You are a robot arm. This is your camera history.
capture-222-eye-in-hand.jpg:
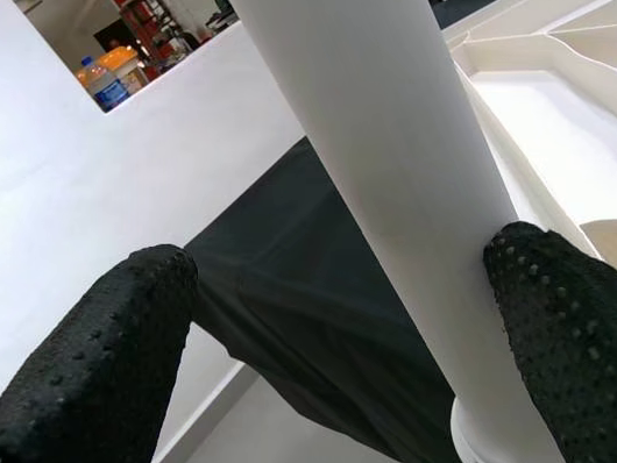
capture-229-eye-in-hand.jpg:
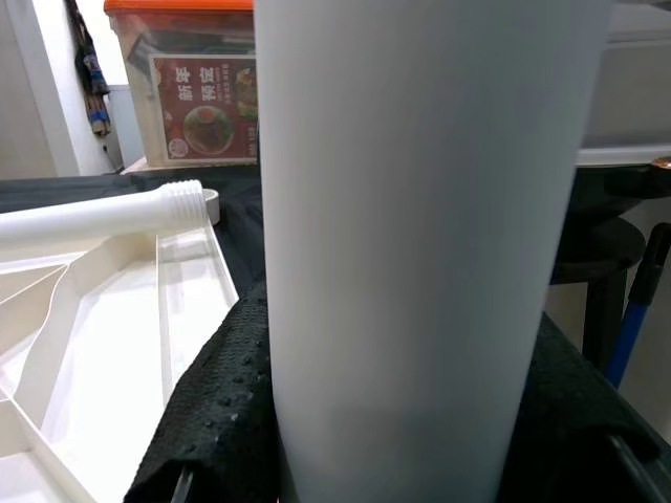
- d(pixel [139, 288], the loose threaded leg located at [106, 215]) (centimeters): 10
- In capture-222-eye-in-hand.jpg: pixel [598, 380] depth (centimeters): 7
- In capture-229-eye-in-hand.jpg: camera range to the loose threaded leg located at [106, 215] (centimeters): 38
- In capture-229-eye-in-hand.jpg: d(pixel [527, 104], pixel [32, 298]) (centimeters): 34
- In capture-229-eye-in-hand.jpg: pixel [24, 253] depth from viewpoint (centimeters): 36
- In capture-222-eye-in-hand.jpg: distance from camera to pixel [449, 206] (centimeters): 10
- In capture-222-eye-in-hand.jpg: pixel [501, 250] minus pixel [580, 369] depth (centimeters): 2
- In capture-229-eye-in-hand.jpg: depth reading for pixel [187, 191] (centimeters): 41
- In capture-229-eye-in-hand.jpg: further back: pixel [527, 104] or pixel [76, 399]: pixel [76, 399]
